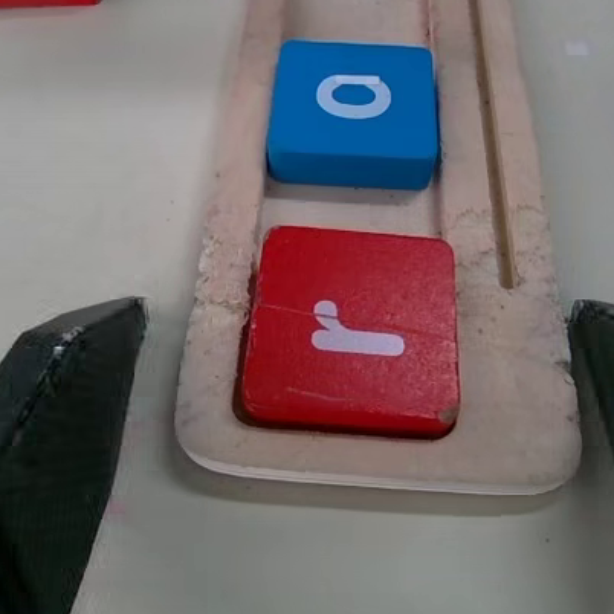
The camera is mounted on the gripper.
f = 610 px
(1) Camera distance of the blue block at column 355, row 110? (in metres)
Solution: roughly 0.110 metres
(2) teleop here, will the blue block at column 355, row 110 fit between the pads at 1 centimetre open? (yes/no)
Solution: no
